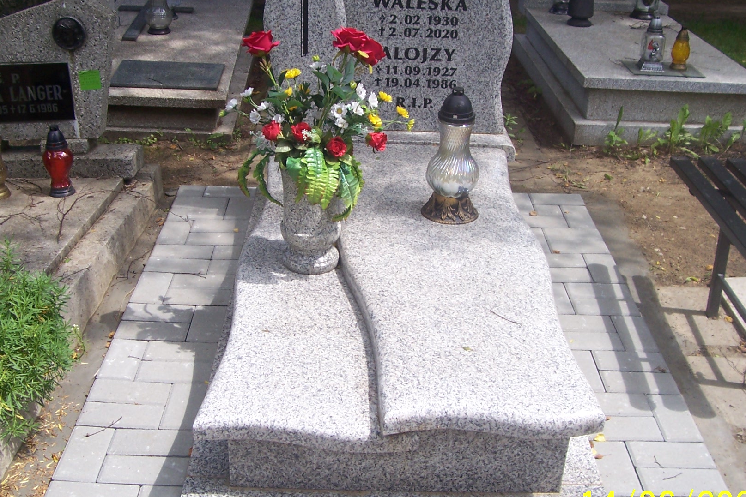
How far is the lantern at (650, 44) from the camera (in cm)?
409.9
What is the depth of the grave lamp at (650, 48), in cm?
409.9
